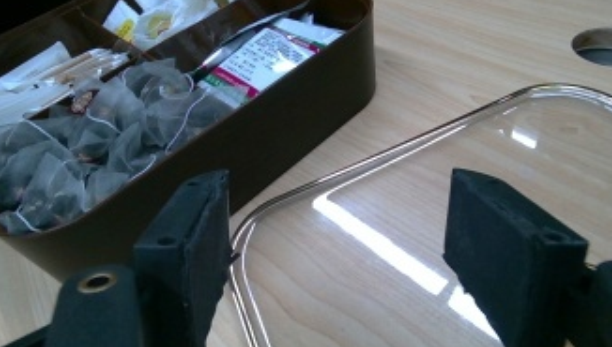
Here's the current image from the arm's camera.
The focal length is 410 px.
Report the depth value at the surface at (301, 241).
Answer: I'd estimate 0.224 metres.
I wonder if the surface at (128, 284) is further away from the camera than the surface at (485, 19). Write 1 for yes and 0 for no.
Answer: 0
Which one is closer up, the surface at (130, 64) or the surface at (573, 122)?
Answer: The surface at (573, 122) is closer.
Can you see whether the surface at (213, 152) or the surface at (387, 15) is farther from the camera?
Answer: The more distant is the surface at (387, 15).
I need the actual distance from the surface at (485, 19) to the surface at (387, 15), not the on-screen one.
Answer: The distance is about 0.082 metres.
